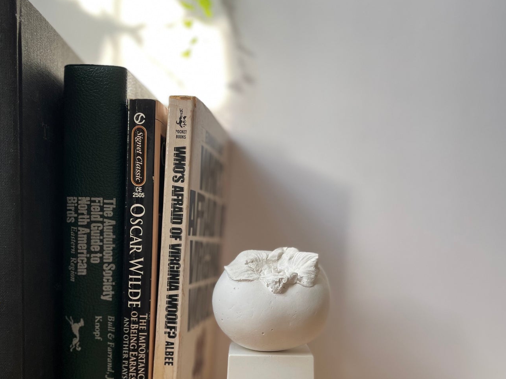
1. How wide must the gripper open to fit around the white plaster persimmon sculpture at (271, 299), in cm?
6.1 cm
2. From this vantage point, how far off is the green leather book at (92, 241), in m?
0.404 m
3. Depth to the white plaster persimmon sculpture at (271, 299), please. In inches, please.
15.3 in
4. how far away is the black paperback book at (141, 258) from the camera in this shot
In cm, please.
40.0 cm
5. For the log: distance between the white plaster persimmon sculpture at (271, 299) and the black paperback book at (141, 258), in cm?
7.3 cm
